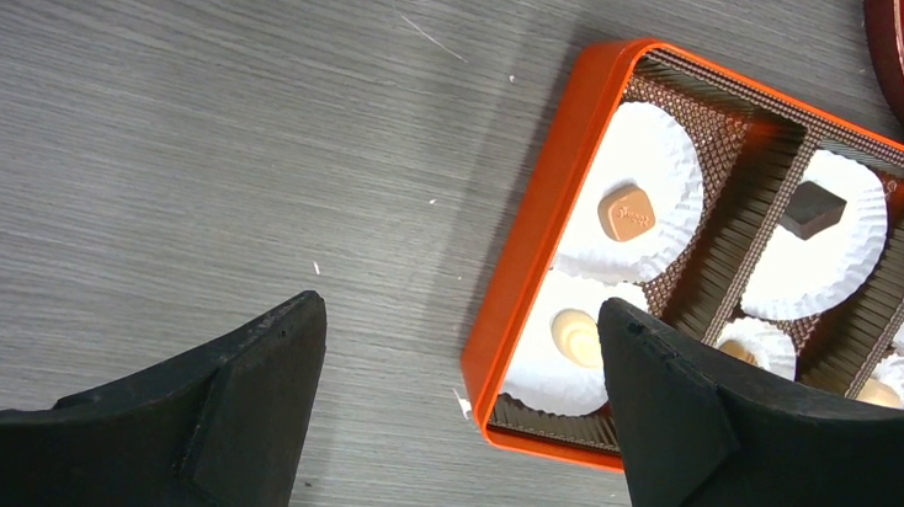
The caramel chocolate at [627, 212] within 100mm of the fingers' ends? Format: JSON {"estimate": false}
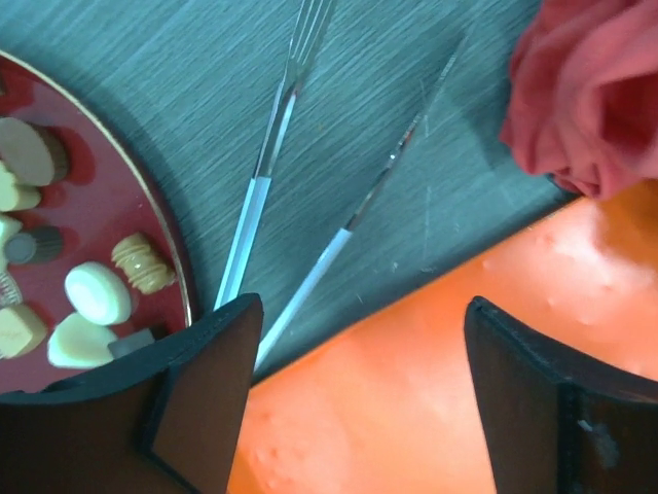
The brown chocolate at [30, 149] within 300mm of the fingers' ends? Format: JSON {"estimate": true}
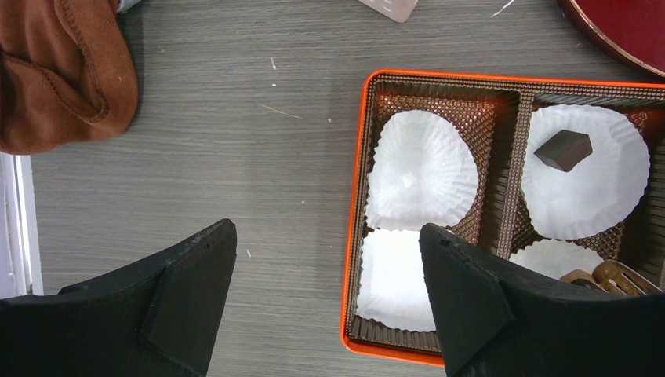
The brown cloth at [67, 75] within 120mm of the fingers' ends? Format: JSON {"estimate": false}
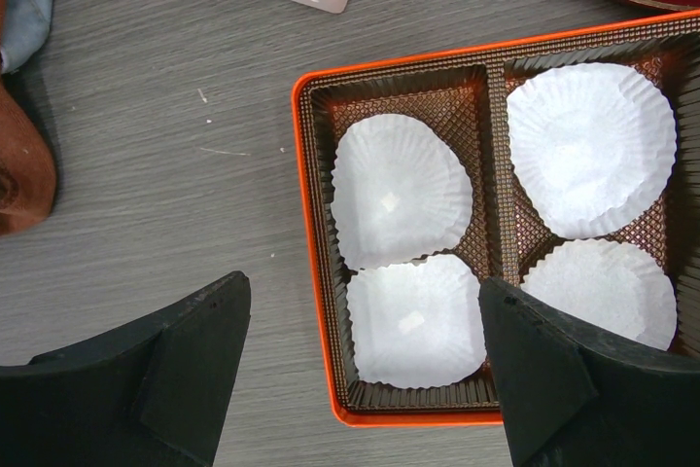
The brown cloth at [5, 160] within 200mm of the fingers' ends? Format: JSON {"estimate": false}
